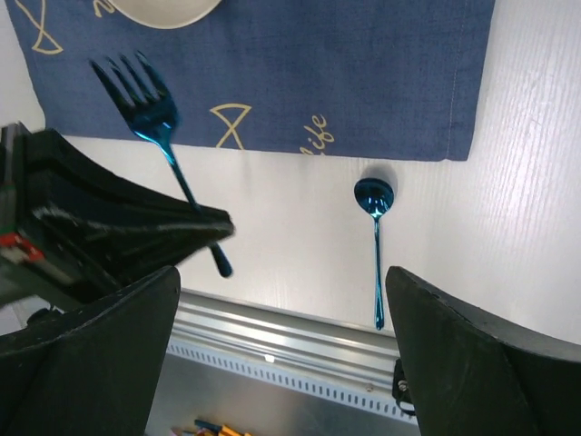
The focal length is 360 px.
The gripper's remaining advance to be level with the plate at (160, 14) is 29.8 centimeters.
The side offset from the fingertips to the plate at (160, 14) works out to 12.3 centimeters to the left.
The straight-line distance between the gripper tips and the seemingly blue cloth at (339, 77) is 24.0 centimeters.
In this image, the depth of the blue utensil at (374, 193) is roughly 34.7 centimeters.
Lining my fingers up with the blue utensil at (374, 193) takes a sideways move of 8.6 centimeters to the right.
